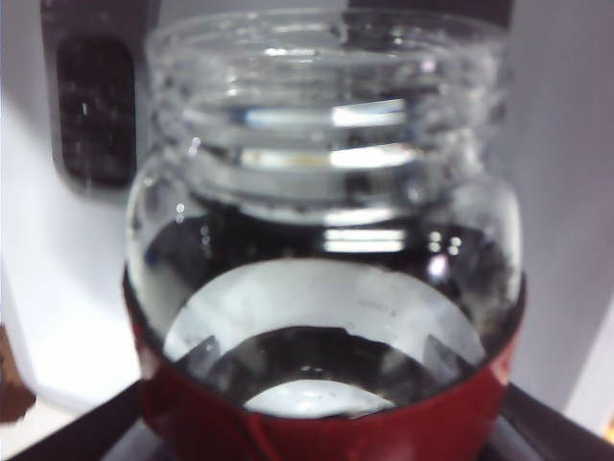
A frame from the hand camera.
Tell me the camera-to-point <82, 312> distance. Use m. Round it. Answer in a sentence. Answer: It's roughly 0.23 metres from the lens.
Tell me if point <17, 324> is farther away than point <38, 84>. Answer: yes
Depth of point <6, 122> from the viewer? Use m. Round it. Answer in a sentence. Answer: I'd say 0.18 metres.
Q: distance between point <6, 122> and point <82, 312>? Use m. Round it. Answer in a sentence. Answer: It's about 0.10 metres.
